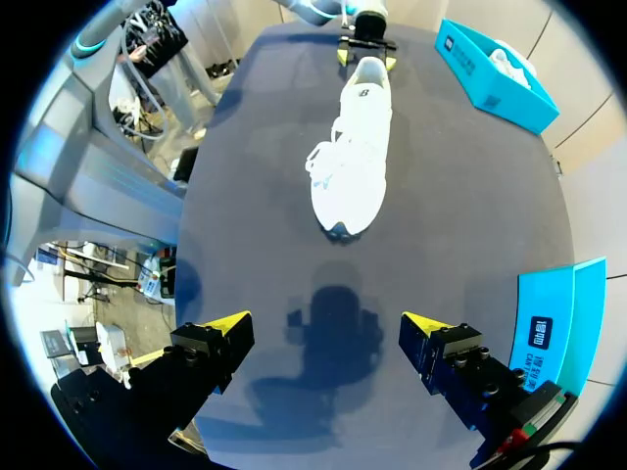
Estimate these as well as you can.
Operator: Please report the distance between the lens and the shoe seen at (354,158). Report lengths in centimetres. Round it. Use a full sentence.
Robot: The z-distance from the camera to the shoe seen at (354,158) is 23 cm.
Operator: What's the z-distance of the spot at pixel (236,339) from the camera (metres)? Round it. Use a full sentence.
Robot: The spot at pixel (236,339) has a depth from the camera of 0.09 m.
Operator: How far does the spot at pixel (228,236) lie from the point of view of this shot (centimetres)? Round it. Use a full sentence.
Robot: Looking through the camera, the spot at pixel (228,236) is about 31 cm away.
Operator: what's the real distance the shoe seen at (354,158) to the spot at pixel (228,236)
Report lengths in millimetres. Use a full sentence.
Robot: The Euclidean distance from the shoe seen at (354,158) to the spot at pixel (228,236) measures 227 mm.
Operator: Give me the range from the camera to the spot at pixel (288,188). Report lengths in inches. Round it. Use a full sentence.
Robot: From the lens, the spot at pixel (288,188) is about 13 in away.
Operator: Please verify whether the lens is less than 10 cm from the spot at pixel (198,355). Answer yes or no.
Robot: yes
